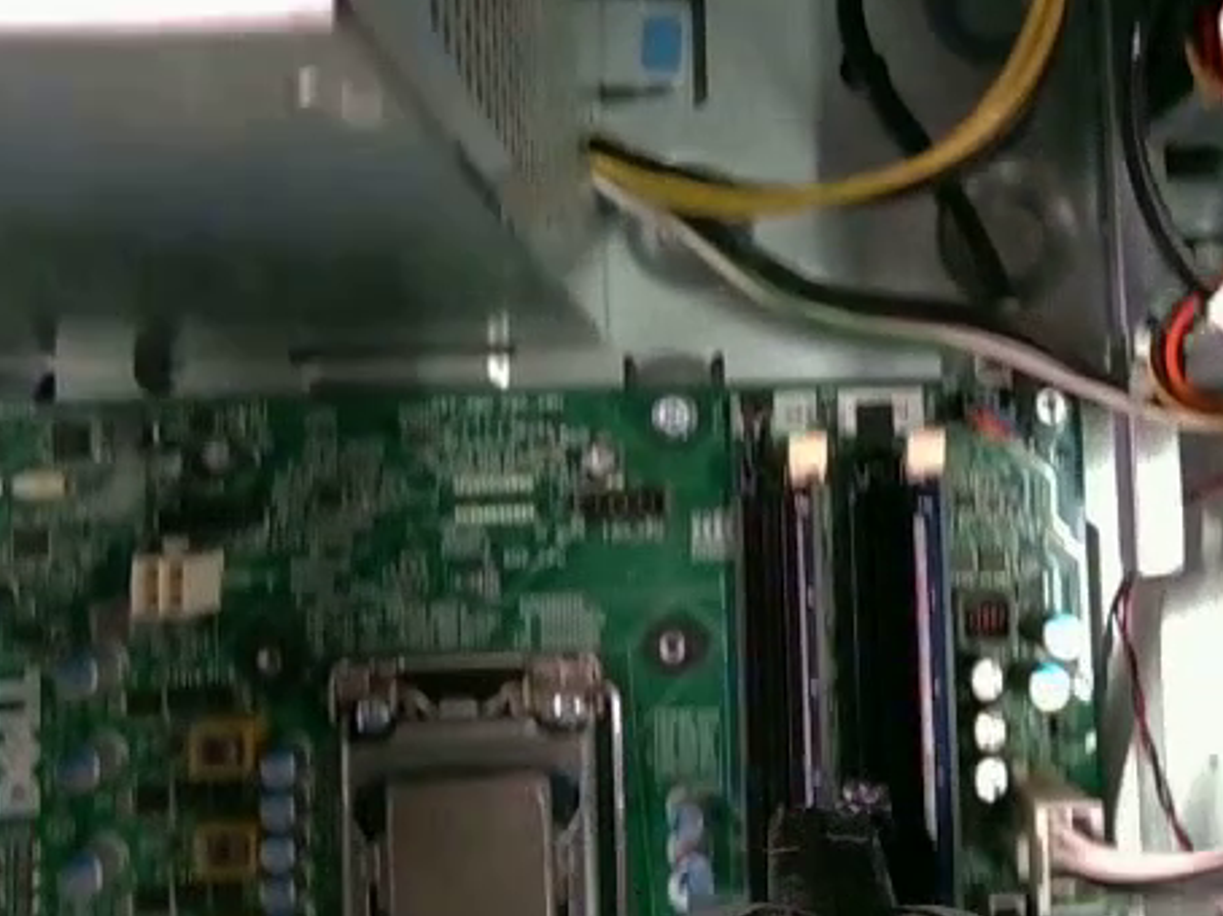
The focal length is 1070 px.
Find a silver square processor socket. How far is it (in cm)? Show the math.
Pixel: (467, 836)
Opposite edges: (390, 872), (554, 866)
Size in the image = √((554 − 390)² + (872 − 866)²) = 164 px
Actual size ≈ 3.0 cm
Distance from the camera = focal length × actual size / size in the image = 1070 × 3.0 / 164 = 19.6 cm
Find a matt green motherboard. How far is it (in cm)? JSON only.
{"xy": [311, 701], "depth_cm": 19.8}
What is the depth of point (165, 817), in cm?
19.5
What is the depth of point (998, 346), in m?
0.20
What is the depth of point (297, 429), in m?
0.20
